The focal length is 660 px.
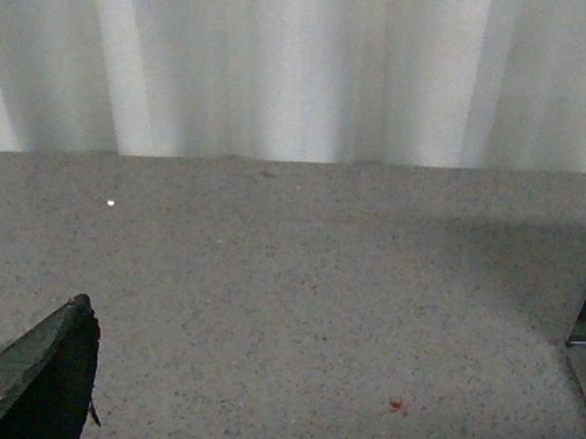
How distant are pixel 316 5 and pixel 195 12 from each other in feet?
0.36

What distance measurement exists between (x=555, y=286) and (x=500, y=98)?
0.658 ft

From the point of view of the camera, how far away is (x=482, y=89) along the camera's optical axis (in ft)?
1.93

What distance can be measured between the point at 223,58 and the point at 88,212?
0.18m

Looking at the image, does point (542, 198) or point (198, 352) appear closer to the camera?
point (198, 352)

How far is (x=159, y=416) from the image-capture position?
15.33 inches

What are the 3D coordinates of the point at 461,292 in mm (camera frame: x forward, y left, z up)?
(490, -125, -54)

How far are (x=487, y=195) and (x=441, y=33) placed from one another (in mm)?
155

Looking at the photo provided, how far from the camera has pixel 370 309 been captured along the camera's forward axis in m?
0.47

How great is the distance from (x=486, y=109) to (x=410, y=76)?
7.9cm

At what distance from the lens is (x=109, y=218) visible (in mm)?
556

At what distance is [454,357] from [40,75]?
1.484 ft

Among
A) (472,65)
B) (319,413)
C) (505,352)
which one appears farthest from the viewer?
(472,65)

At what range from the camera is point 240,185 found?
607 mm

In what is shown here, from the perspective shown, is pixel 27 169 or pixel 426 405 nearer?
pixel 426 405

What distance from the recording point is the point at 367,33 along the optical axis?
0.58m

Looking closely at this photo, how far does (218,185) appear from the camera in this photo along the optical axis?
0.61 metres

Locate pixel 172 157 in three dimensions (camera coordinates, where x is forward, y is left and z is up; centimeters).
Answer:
(64.8, 11.8, 6.1)

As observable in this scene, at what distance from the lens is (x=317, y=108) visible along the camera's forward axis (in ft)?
1.98

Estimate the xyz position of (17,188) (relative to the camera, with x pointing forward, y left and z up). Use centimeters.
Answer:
(59.2, 24.6, 2.8)

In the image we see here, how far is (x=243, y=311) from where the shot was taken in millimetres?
467

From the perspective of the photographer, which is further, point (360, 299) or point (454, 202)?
point (454, 202)

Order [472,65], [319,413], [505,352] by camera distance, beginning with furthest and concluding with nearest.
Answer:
[472,65] > [505,352] > [319,413]
